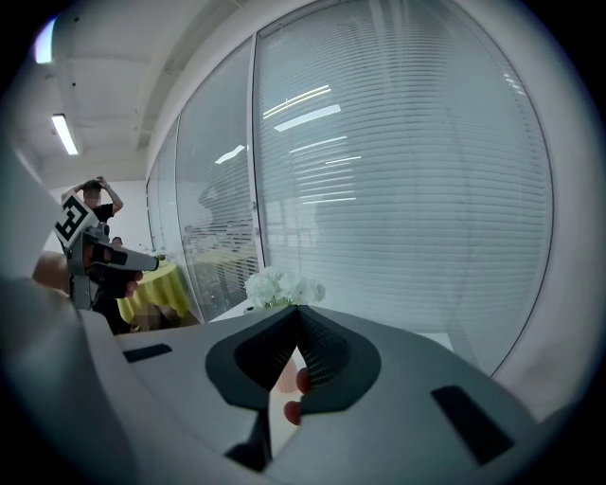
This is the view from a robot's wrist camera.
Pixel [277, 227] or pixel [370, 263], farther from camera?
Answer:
pixel [277, 227]
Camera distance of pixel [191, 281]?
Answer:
approximately 120 centimetres
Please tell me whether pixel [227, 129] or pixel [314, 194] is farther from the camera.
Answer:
pixel [227, 129]
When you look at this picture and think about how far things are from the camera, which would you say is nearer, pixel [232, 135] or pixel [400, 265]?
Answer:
pixel [400, 265]
